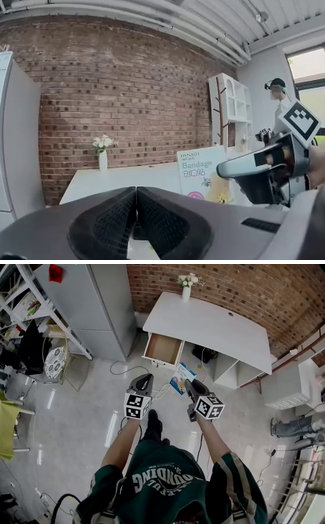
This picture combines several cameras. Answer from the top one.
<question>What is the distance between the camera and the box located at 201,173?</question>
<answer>About 20.1 cm.</answer>
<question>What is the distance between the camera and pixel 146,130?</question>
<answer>About 130.4 cm.</answer>
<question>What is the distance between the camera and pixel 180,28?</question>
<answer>About 152.9 cm.</answer>
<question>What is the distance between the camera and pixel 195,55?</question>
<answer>About 187.8 cm.</answer>
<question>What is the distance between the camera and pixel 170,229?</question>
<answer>About 6.6 cm.</answer>
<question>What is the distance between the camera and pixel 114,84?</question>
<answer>About 112.5 cm.</answer>
